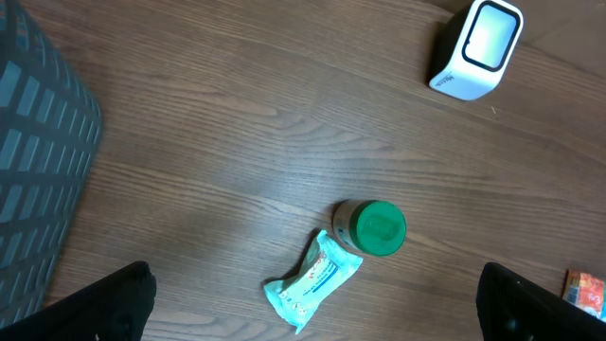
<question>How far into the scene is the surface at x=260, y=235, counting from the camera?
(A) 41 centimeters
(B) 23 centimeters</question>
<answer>A</answer>
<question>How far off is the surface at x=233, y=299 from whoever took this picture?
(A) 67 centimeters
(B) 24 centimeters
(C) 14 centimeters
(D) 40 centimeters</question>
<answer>D</answer>
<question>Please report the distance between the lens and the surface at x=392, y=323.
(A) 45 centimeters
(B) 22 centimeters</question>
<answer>A</answer>
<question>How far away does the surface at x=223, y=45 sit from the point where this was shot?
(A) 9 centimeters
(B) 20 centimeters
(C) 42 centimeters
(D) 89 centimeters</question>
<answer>C</answer>
